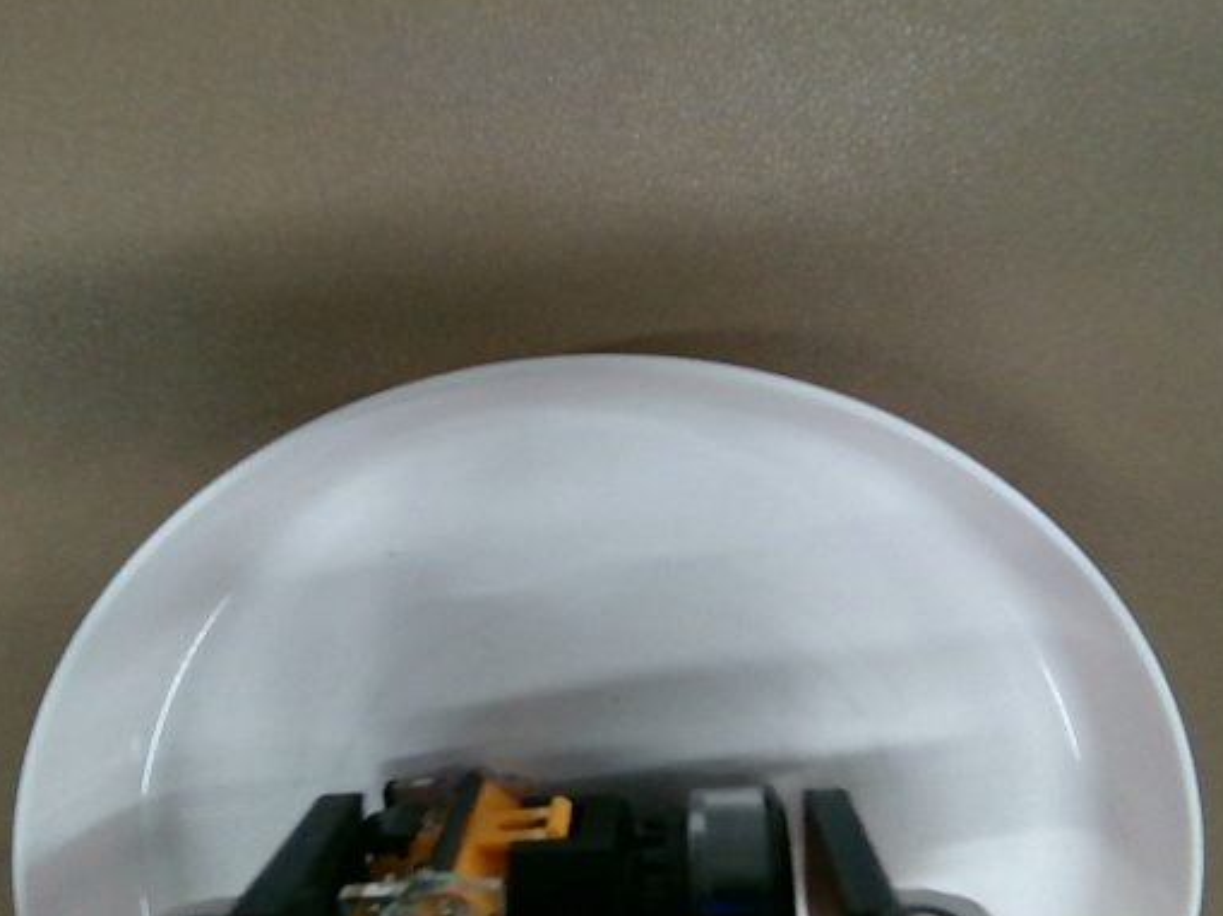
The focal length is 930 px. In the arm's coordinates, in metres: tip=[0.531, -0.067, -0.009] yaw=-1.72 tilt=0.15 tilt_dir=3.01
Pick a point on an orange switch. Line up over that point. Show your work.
Orange switch: pixel (498, 893)
Spot straight below the gripper: (583, 823)
Error right in the picture ≈ -0.011 m
Error up in the picture ≈ 0.006 m (as if seen from straight overhead; perspective puts the point's pixel below the landing spot)
Picture right, in the arm's axes = (cos(yaw), sin(yaw)) = (cos(-1.72), sin(-1.72)) = (-0.149, -0.989)
Picture up, in the arm's axes = (-sin(yaw), cos(yaw)) = (0.989, -0.149)
Move = error right × picture right + error up × picture up = -0.011 × (-0.149, -0.989) + 0.006 × (0.989, -0.149) = (0.008, 0.010) m
New position = tip + move = (0.531, -0.067) + (0.008, 0.010) = (0.539, -0.057) m
Distance to move = √(0.008² + 0.010²) = 0.013 m
Lined up before moving (within 0.02 m)? 0.013 < 0.02, so yes
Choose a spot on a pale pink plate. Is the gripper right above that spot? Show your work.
Pale pink plate: pixel (594, 551)
Spot straight below the gripper: (583, 823)
Error right in the picture ≈ 0.003 m
Error up in the picture ≈ 0.052 m
Picture right, in the arm's axes = (cos(yaw), sin(yaw)) = (cos(-1.72), sin(-1.72)) = (-0.149, -0.989)
Picture up, in the arm's axes = (-sin(yaw), cos(yaw)) = (0.989, -0.149)
Move = error right × picture right + error up × picture up = 0.003 × (-0.149, -0.989) + 0.052 × (0.989, -0.149) = (0.051, -0.011) m
New position = tip + move = (0.531, -0.067) + (0.051, -0.011) = (0.582, -0.078) m
Distance to move = √(0.051² + (-0.011)²) = 0.052 m
Lined up (within 0.02 m)? 0.052 ≥ 0.02, so no
